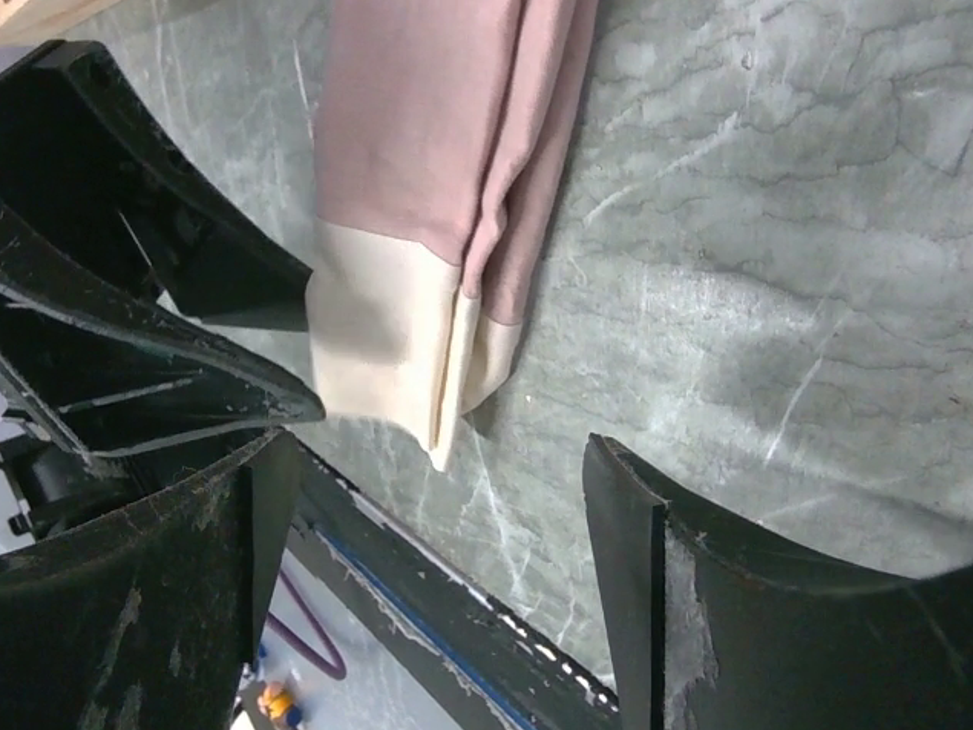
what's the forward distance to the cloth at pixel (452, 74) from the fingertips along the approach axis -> Approximately 3.2 inches.
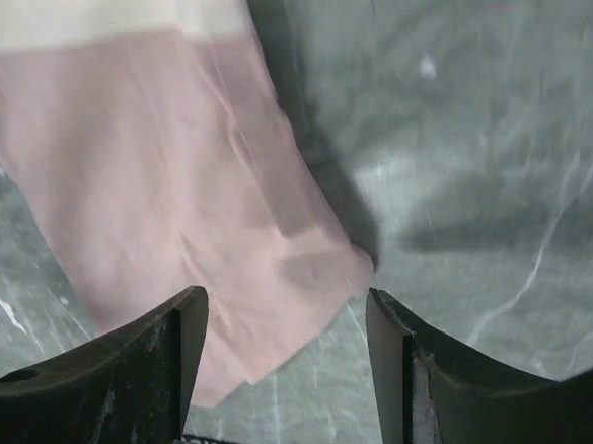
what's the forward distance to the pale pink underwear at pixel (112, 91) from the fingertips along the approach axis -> Approximately 2.9 inches.
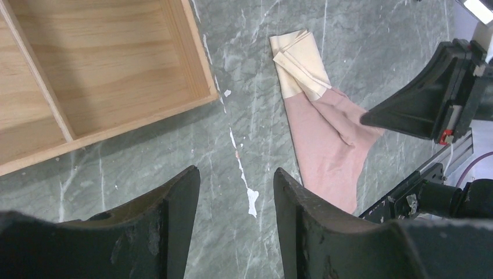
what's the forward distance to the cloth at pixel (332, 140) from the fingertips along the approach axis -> Approximately 6.0 inches.
